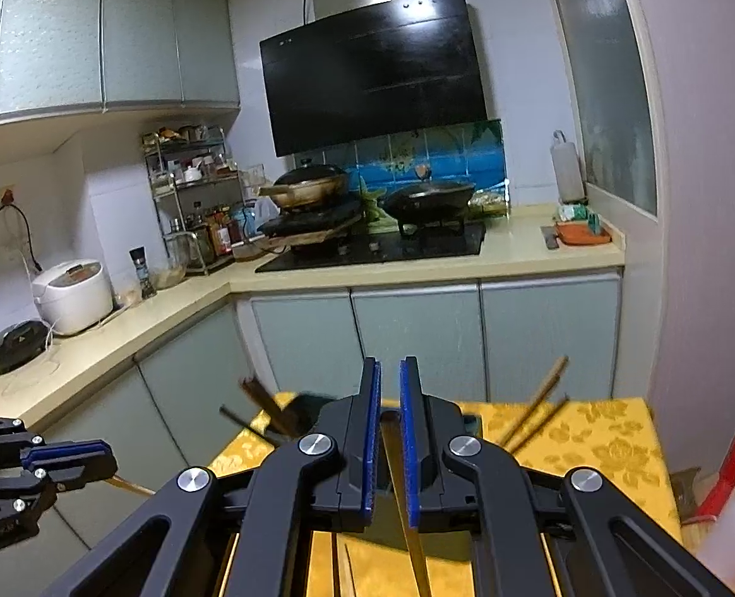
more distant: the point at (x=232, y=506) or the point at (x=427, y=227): point at (x=427, y=227)
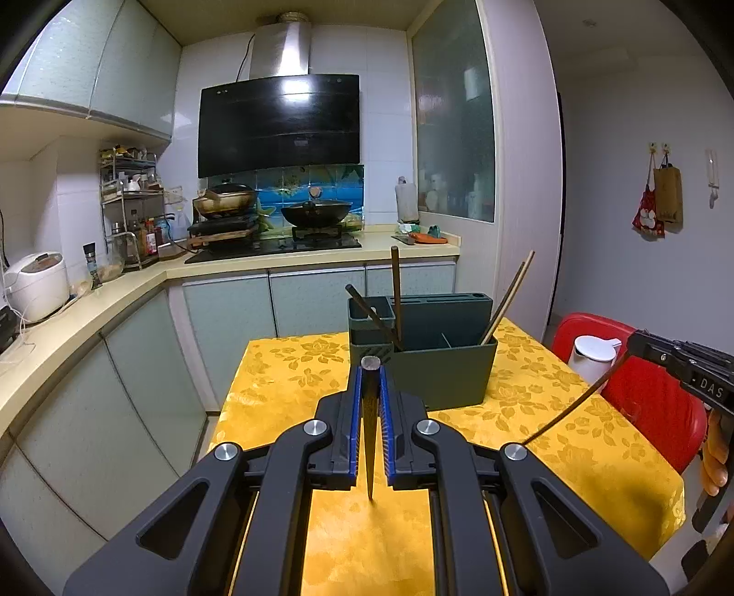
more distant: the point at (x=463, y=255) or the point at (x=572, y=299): point at (x=572, y=299)
